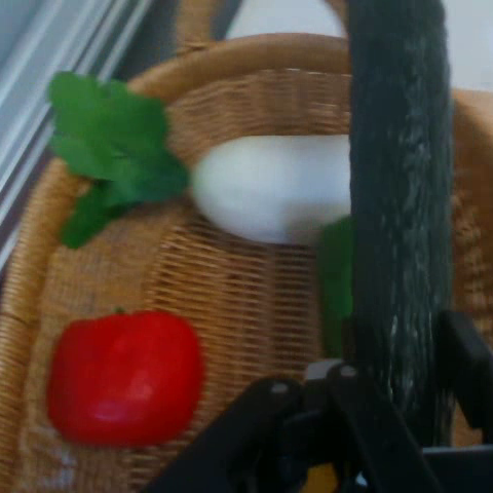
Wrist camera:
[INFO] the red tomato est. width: 7.1 centimeters.
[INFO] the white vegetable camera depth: 31.5 centimeters.
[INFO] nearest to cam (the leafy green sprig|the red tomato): The red tomato.
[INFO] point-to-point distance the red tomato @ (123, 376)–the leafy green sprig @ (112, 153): 12.4 centimeters.
